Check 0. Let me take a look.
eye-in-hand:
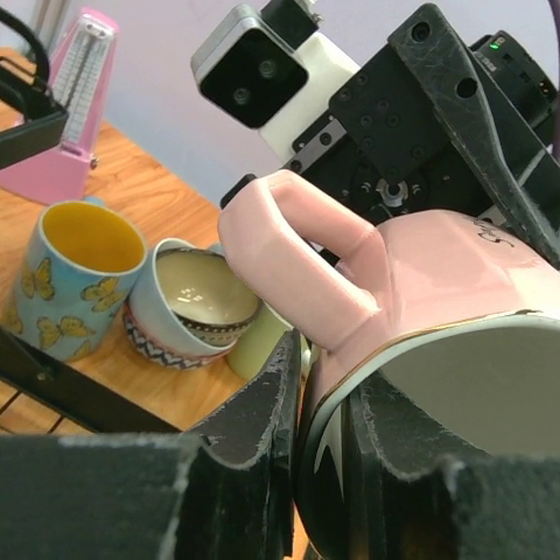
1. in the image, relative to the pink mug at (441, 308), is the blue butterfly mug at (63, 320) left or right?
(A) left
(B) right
A
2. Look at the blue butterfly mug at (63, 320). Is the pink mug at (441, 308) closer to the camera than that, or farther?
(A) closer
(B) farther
A
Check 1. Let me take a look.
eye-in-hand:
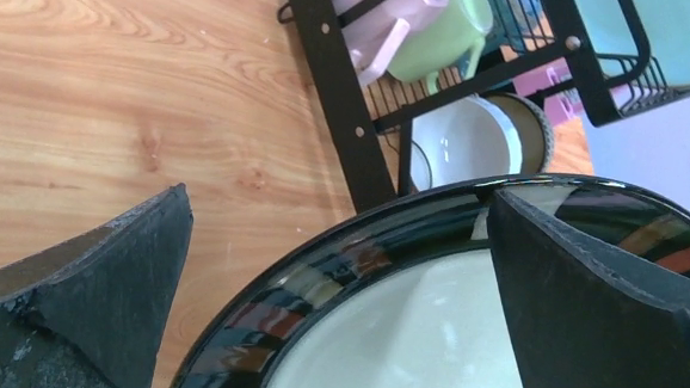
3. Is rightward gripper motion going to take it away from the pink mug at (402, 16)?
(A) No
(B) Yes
A
